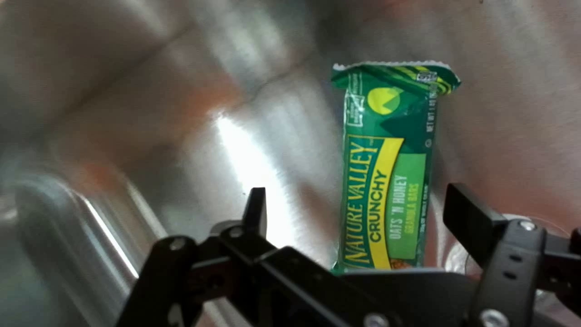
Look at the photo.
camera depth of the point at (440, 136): 16.4 centimeters.
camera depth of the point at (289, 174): 18.1 centimeters.
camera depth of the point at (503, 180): 16.3 centimeters.
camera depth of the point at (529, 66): 14.9 centimeters.
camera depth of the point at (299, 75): 16.8 centimeters.
